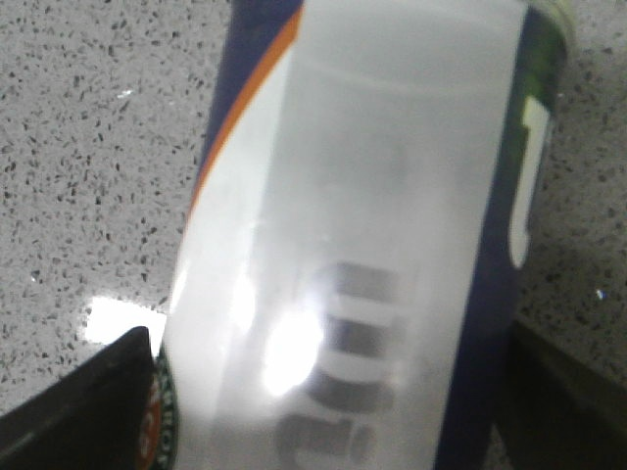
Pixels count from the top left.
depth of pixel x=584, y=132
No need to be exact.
6 inches.
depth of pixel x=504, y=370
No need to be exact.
4 inches.
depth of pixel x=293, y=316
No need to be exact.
3 inches.
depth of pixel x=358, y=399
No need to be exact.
3 inches.
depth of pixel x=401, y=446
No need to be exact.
3 inches.
